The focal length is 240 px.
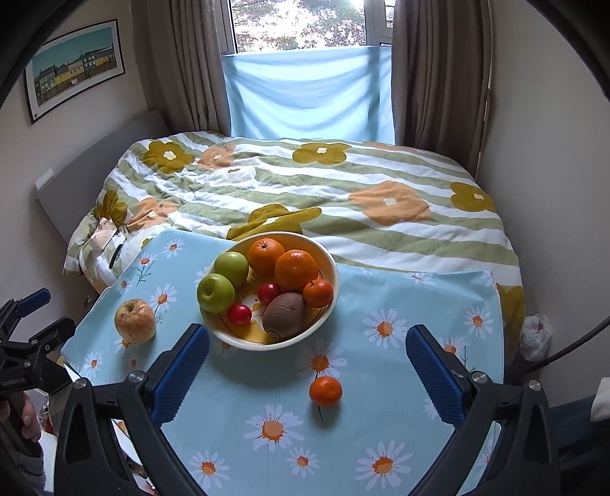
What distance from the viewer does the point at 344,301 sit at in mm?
326

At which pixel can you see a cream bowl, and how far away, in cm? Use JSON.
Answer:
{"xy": [331, 301], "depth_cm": 28.9}

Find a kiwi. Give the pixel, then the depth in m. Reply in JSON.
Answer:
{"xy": [285, 315], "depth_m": 0.272}

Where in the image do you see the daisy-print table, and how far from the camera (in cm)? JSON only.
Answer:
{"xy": [400, 382], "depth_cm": 24.1}

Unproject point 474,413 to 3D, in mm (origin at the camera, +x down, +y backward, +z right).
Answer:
(46, -45, 51)

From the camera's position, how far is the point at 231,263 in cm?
32.1

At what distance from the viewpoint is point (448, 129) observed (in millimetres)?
1001

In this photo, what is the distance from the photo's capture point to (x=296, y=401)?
0.240 m

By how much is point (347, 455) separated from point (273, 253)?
0.931 ft

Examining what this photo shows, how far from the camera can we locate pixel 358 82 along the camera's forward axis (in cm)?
109.0

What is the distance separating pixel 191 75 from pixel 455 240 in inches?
66.38

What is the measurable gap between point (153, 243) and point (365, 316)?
464 millimetres

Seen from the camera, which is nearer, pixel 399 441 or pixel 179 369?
pixel 179 369

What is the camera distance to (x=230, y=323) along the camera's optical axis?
1.008 feet

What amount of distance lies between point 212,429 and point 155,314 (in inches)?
8.46

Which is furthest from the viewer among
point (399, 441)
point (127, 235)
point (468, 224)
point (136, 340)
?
point (127, 235)

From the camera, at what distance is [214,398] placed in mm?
242

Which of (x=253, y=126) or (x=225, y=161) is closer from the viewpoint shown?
(x=225, y=161)

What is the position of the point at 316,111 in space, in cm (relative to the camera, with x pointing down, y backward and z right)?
(-95.8, -128.3, 6.7)

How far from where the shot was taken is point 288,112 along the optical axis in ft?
4.342
